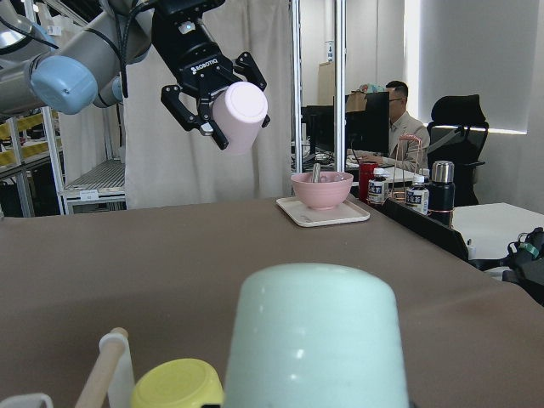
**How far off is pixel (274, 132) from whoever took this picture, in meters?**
1.928 m

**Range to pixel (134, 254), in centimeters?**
93.0 cm

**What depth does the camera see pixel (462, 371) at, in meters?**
0.489 m

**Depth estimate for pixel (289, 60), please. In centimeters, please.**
191.3 cm

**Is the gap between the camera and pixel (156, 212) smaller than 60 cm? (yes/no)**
No

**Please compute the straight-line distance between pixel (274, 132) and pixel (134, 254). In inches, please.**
45.4 in

